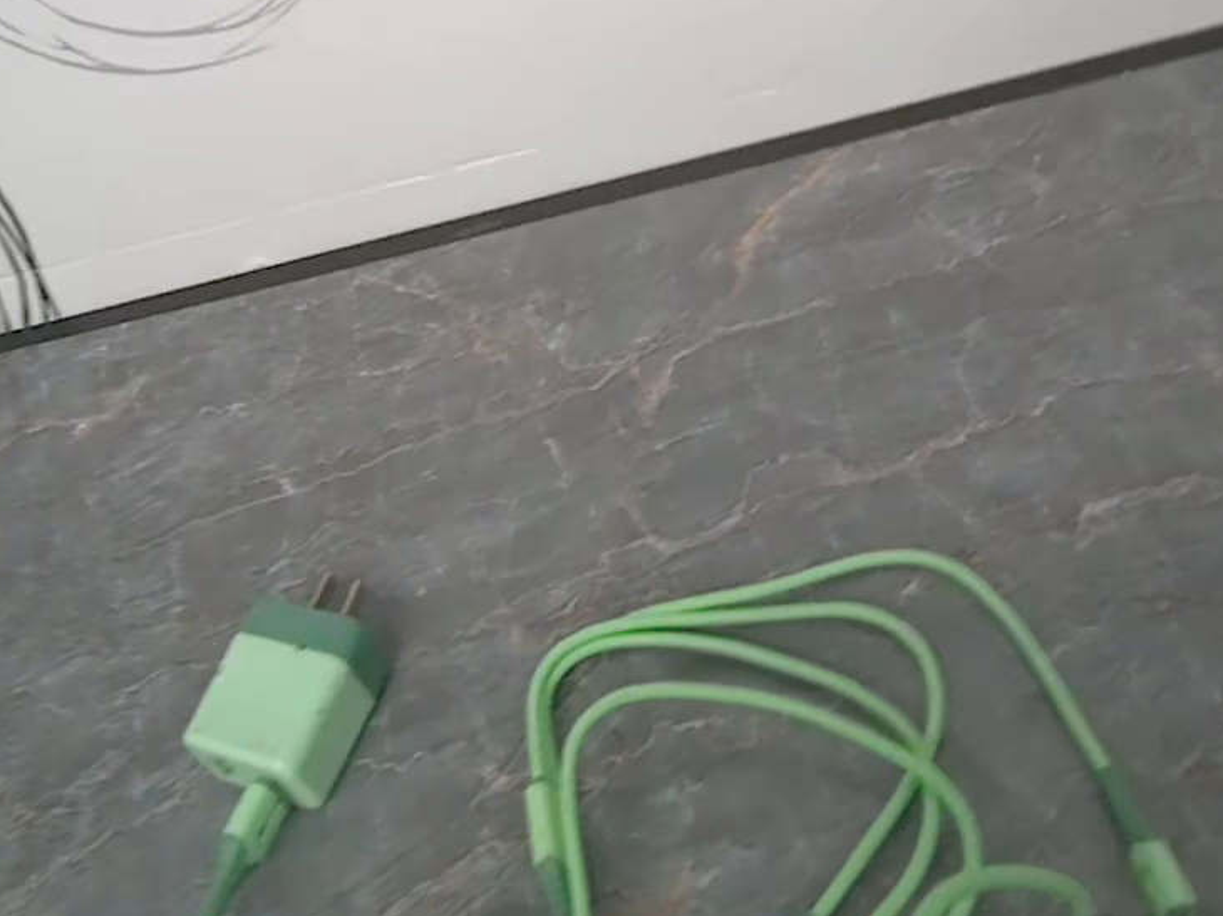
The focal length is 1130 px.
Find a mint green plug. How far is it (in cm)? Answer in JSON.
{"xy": [278, 715], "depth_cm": 31.0}
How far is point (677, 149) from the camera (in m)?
0.497
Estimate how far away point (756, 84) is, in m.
0.478
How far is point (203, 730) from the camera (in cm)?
31.4
